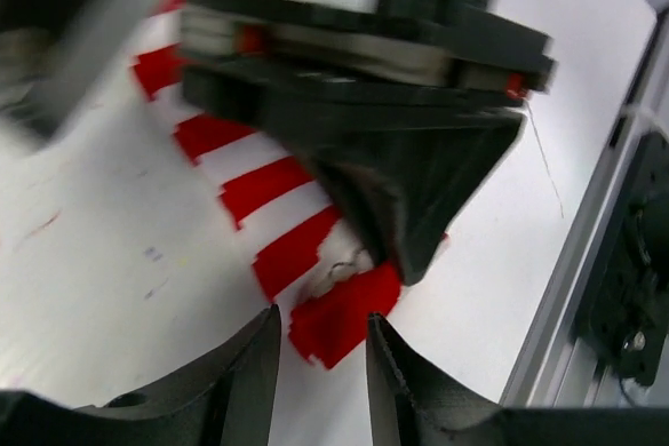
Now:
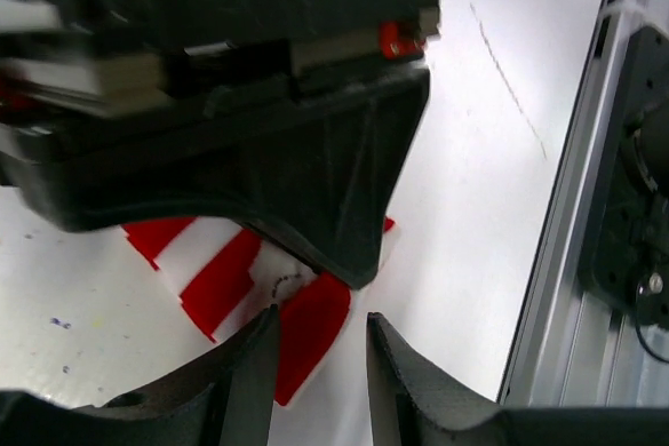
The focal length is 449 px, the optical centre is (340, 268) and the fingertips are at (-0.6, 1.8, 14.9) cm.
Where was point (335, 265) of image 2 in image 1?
[405, 257]
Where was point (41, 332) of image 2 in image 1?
[135, 258]
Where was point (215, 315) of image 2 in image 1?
[280, 280]
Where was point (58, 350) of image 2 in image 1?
[146, 277]
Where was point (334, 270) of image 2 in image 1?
[403, 260]
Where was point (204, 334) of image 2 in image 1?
[266, 296]
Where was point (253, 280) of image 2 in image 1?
[318, 257]
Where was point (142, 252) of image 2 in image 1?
[232, 210]
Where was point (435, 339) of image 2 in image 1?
[453, 346]
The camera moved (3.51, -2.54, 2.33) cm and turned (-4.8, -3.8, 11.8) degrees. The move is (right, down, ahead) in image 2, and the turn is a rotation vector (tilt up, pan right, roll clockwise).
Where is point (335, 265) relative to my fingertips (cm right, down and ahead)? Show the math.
Match in image 1: (405, 257)
Lens distortion: small
Corrected for the turn = (405, 257) rotated by (4.8, 3.8, -11.8) degrees = (428, 203)
Parallax in x = 428 - 335 = 93 px
Pixels from centre = 428 - 340 = 88 px
Depth = (focal length * move right - pixels from centre * move ahead) / parallax = (449 * 3.51 - 88 * 2.33) / 93 = (1575.99 - 205.04) / 93 = 1370.95 / 93 = 14.7 cm
Right of the camera = (x - centre x) * depth / focal length = (335 - 340) * 14.7 / 449 = -0.2 cm
Down from the camera = (y - centre y) * depth / focal length = (265 - 268) * 14.7 / 449 = -0.1 cm
Offset = (right, down, depth) - fingertips = (-0.2, -0.1, 14.7) - (-0.6, 1.8, 14.9) = (0.4, -1.9, -0.2) cm
If I closed now, would that point be between the fingertips? maybe
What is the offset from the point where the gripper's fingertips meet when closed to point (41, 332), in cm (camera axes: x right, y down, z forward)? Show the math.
Match in image 1: (135, 258)
Lens distortion: small
Corrected for the turn = (135, 258) rotated by (4.8, 3.8, -11.8) degrees = (168, 259)
Parallax in x = 168 - 41 = 127 px
Pixels from centre = 168 - 340 = -172 px
Depth = (focal length * move right - pixels from centre * move ahead) / parallax = (449 * 3.51 - (-172) * 2.33) / 127 = (1575.99 - (-400.76)) / 127 = 1976.75 / 127 = 15.6 cm
Right of the camera = (x - centre x) * depth / focal length = (41 - 340) * 15.6 / 449 = -10.4 cm
Down from the camera = (y - centre y) * depth / focal length = (332 - 268) * 15.6 / 449 = 2.2 cm
Offset = (right, down, depth) - fingertips = (-10.4, 2.2, 15.6) - (-0.6, 1.8, 14.9) = (-9.8, 0.4, 0.7) cm
If I closed now, would that point be between the fingertips? no
